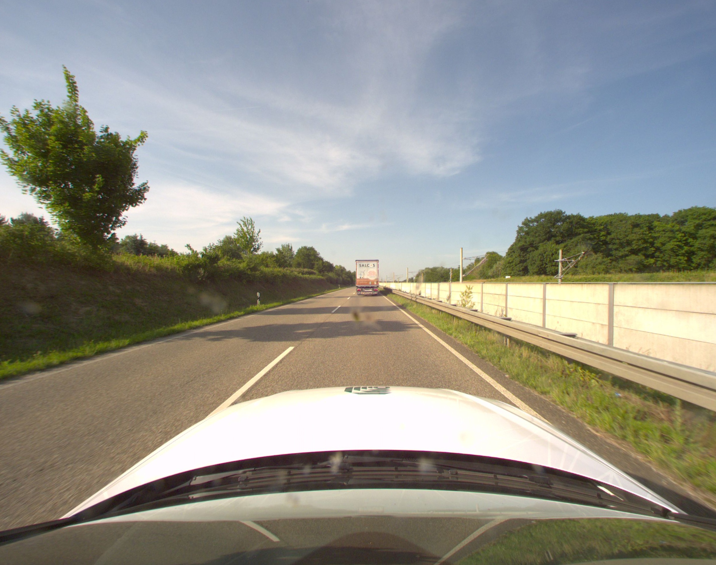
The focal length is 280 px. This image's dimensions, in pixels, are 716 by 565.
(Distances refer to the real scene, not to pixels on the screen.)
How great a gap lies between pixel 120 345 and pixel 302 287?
35679 mm

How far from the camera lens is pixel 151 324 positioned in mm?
11105

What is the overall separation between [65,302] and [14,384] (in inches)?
261

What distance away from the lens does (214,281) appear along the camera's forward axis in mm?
19763

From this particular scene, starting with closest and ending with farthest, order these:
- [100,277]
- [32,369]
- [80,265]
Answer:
[32,369], [80,265], [100,277]

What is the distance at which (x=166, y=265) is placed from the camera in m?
17.2

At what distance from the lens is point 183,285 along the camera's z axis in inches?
646

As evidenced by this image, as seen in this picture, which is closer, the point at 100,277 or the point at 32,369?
the point at 32,369

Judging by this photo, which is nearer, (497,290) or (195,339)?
(195,339)

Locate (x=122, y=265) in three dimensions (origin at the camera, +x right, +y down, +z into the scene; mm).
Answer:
(-11284, -823, 13515)

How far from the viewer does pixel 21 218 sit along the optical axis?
168 ft

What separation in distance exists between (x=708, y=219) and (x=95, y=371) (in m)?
120

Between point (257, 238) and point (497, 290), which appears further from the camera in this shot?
point (257, 238)

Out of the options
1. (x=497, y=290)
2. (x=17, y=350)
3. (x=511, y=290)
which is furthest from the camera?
(x=497, y=290)

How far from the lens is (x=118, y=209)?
12424 millimetres

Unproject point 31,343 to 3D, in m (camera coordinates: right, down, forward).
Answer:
(-8.38, 1.53, 7.31)

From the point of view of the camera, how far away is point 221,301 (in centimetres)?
1761

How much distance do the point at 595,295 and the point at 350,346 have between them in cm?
1469

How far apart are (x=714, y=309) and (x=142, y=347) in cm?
1757

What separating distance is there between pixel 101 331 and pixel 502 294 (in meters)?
25.7

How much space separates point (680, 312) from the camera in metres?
10.3

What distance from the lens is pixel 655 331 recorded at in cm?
1113

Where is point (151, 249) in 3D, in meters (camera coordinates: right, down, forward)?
(-47.66, -7.62, 65.17)
